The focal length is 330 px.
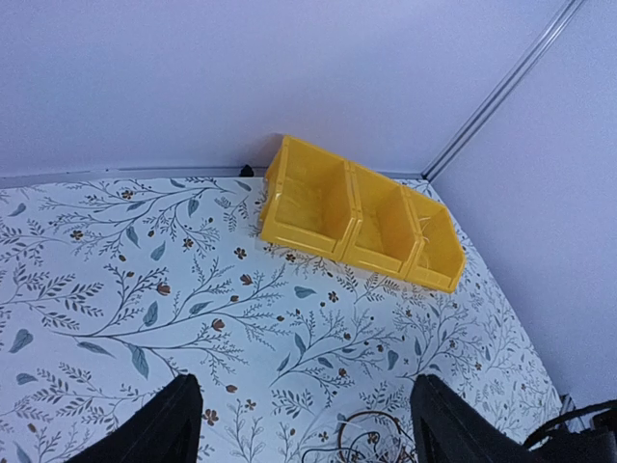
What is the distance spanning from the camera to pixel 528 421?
0.468 m

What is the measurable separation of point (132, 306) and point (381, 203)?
0.456 meters

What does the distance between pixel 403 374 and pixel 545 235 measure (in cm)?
52.6

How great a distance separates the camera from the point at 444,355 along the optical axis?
479mm

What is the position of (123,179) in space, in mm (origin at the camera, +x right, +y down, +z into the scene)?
(-251, -65, 405)

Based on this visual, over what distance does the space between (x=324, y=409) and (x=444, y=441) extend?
1.031ft

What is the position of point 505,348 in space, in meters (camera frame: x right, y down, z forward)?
(0.417, 0.253, 0.566)

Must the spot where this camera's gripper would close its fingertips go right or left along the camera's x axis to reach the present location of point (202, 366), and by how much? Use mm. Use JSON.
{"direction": "left", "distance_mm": 108}

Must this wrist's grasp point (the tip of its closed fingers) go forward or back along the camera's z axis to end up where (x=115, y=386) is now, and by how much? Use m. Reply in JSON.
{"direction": "forward", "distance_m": 0.162}

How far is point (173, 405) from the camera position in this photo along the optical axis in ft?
0.240

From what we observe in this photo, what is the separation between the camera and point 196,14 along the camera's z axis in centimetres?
30.3

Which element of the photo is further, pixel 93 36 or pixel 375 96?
pixel 375 96

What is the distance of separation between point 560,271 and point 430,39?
599 mm

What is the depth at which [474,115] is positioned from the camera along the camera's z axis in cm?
74.1

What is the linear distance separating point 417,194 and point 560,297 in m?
0.466

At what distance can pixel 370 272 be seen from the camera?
0.518m

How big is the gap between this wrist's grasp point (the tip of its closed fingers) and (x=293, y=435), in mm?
275

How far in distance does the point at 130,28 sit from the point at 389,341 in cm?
52.3

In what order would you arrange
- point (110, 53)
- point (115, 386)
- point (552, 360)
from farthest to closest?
point (552, 360) → point (110, 53) → point (115, 386)

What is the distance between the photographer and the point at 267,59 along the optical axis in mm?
399

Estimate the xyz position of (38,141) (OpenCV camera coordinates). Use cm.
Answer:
(-34.6, -11.1, 31.8)

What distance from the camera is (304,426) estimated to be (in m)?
0.318

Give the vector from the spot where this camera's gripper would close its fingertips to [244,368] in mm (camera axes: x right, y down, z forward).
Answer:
(-67, 103, 239)

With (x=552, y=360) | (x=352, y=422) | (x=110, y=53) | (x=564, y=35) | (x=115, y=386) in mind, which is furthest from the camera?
(x=552, y=360)

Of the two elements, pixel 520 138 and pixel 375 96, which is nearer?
pixel 375 96

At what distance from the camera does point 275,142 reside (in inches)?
21.21
